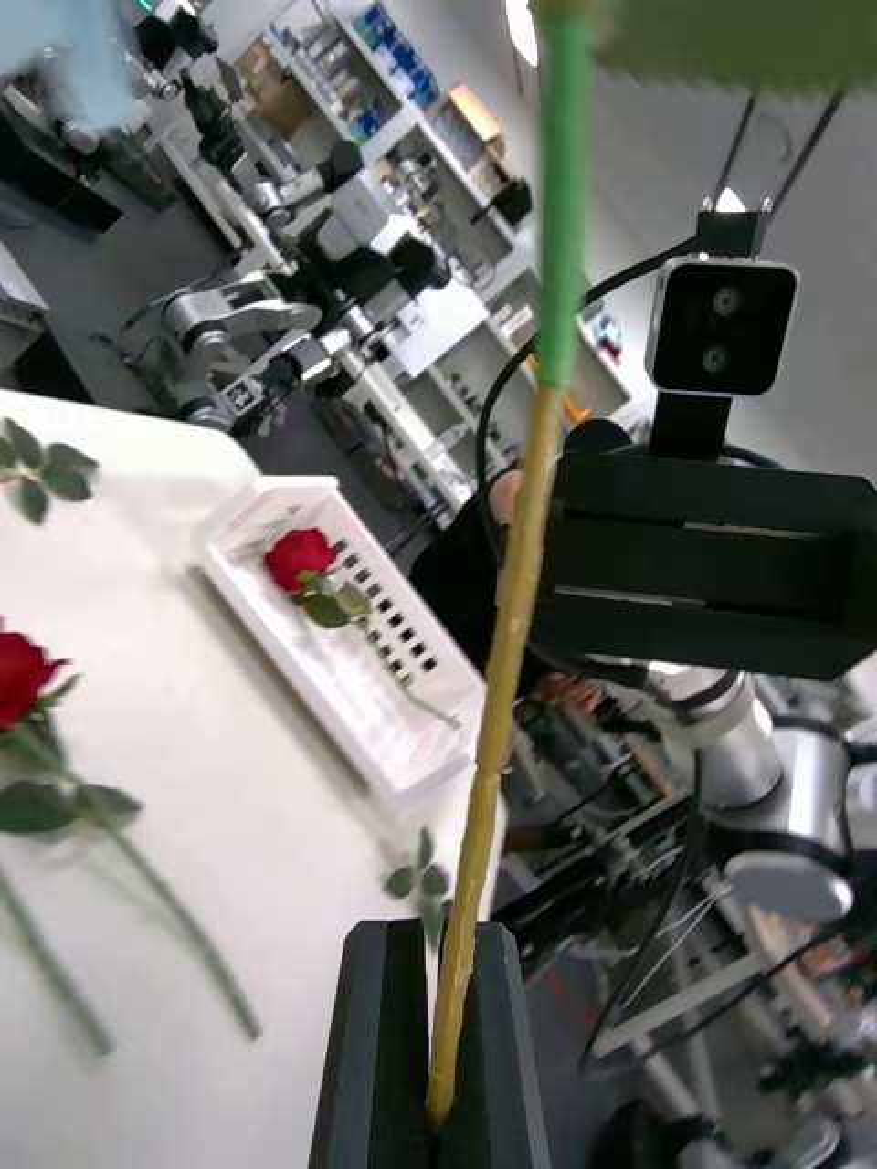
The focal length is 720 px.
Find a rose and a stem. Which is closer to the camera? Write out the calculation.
Rose: at (287, 561), depth ≈ 84.9 cm
Stem: at (26, 737), depth ≈ 40.4 cm
Depths: 40.4 < 84.9
Closer: stem
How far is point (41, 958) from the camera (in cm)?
36.4
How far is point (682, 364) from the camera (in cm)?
23.6
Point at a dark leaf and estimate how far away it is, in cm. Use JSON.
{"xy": [28, 448], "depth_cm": 62.5}
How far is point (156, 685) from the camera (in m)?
0.579
